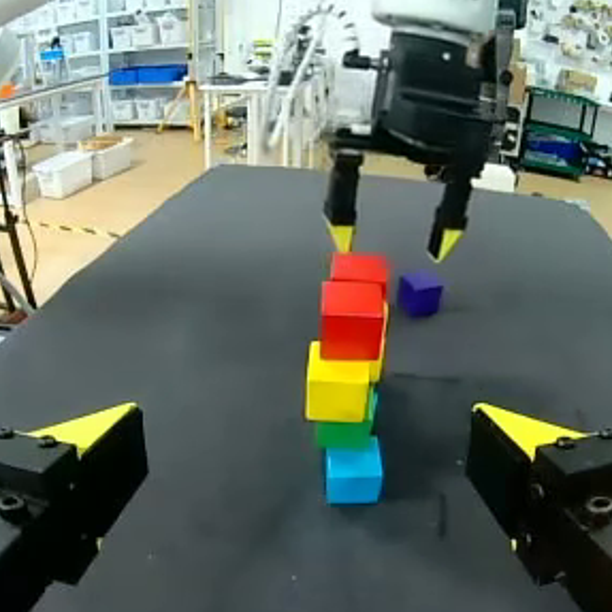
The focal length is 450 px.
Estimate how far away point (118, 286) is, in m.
0.431
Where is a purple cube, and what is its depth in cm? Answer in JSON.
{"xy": [421, 288], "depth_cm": 40.1}
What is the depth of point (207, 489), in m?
0.238
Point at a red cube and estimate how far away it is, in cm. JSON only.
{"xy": [348, 306], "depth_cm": 21.6}
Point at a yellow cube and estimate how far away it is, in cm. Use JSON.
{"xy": [335, 384], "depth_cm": 21.1}
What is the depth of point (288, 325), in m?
0.394
